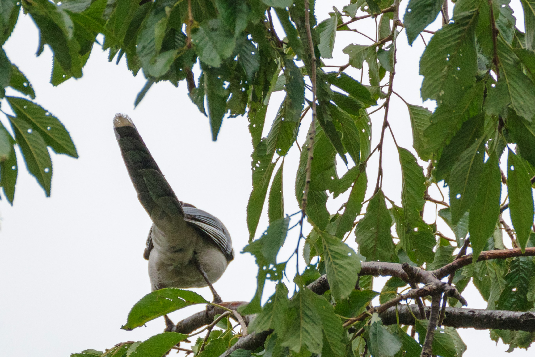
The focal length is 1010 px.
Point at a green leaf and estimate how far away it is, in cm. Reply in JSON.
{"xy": [486, 208], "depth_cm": 94.2}
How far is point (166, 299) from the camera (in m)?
1.15
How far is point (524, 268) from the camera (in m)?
1.29
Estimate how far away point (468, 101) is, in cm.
94.7
